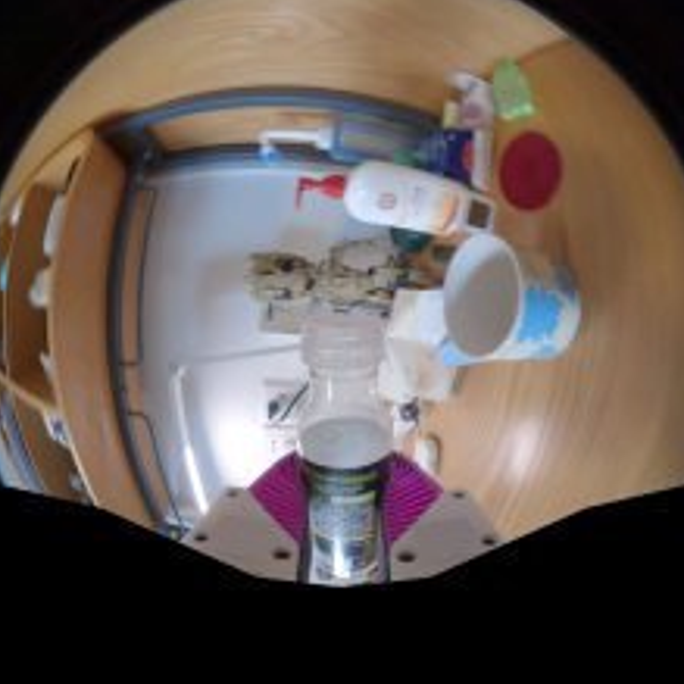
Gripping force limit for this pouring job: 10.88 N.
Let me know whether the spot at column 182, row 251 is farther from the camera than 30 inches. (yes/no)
no
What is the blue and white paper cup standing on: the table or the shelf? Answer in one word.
Table
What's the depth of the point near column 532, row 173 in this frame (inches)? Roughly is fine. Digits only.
6
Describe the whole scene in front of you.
You are looking at a wooden tabletop holding a paper cup, pump bottles, a flat dark red disc and a beige robot-like figure. Your gripper with purple ribbed fingers is around a clear bottle with a dark label. Wooden shelving with items on it is off to the left.
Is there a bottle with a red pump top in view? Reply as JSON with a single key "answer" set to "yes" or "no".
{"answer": "yes"}
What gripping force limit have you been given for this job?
10.88 N
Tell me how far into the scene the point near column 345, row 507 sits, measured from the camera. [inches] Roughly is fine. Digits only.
4
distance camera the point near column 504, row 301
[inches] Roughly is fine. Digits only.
7
